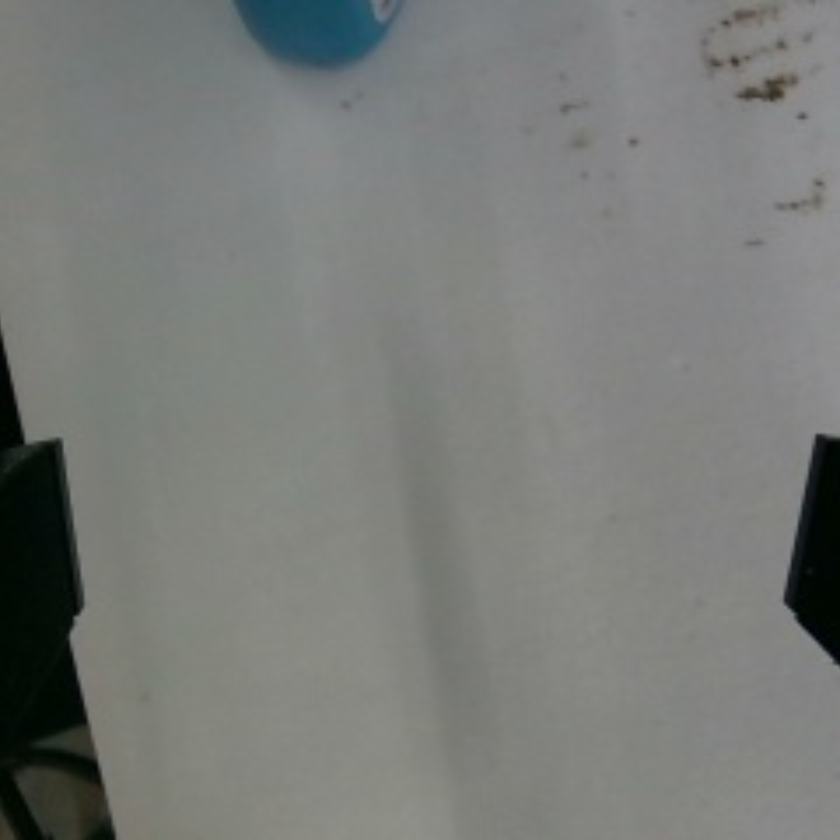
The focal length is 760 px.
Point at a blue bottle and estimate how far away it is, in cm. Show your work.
Position in the image: (327, 43)
Opposite edges: (253, 33), (383, 33)
Size in pixels = 383 - 253 = 130 px
Physical size ≈ 3.7 cm
Depth = focal length * physical size / size in pixels = 760 * 3.7 / 130 = 21.6 cm
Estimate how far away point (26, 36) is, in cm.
23.7
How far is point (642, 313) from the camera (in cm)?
21.9
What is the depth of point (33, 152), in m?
0.238
